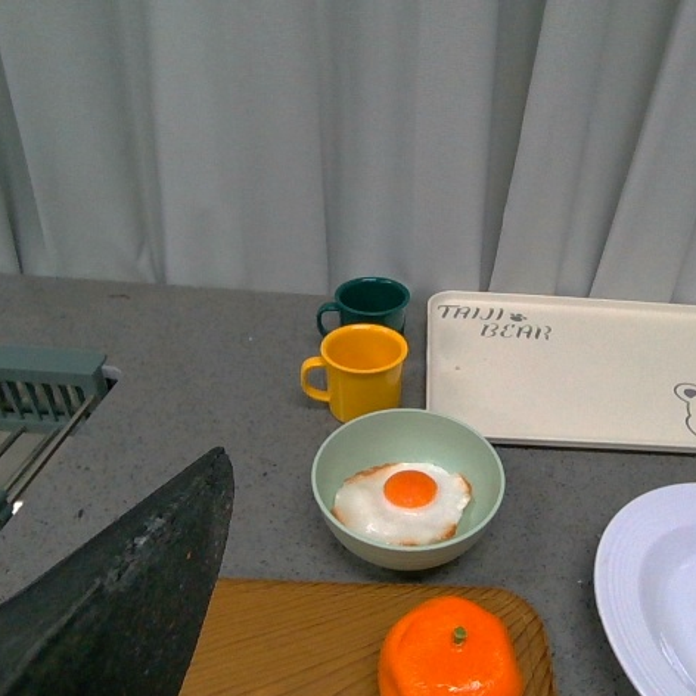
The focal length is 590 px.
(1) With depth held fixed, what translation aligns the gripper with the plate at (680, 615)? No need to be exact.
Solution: right 16 centimeters, down 27 centimeters
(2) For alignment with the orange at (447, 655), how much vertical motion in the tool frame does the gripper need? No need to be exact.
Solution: down 20 centimeters
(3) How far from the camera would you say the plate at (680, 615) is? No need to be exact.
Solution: 39 centimeters
